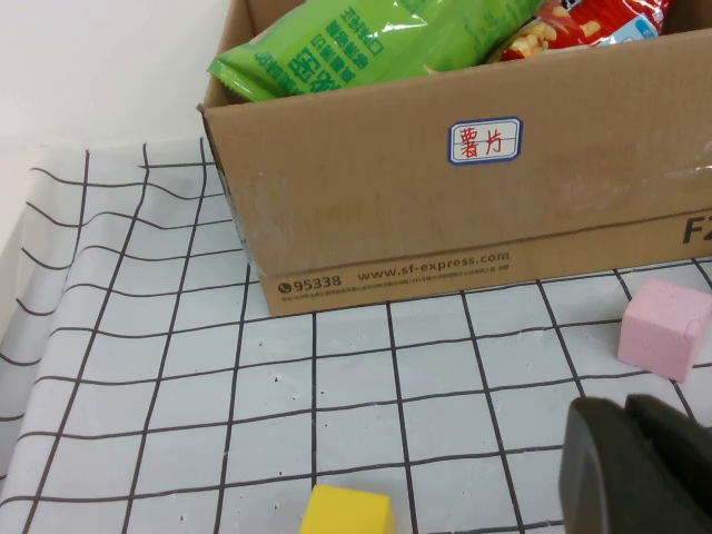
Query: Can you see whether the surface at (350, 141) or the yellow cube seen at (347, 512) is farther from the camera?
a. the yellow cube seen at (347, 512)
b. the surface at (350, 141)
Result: b
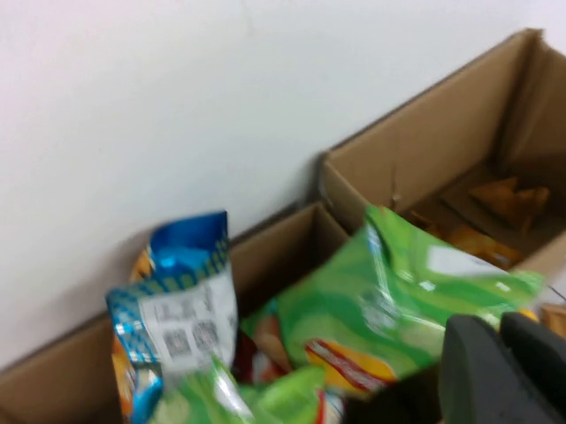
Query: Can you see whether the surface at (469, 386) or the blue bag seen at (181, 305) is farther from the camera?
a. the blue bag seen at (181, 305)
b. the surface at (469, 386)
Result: a
